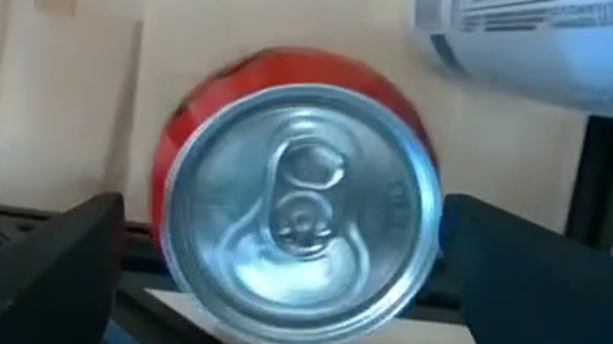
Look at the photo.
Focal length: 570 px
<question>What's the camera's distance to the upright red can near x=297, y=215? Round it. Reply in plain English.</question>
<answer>Depth: 0.12 m.</answer>
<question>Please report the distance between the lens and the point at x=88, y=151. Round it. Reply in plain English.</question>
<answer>The camera is 0.23 m from the point at x=88, y=151.</answer>
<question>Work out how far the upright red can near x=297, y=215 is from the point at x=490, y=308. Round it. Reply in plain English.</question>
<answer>Close to 0.04 m.</answer>
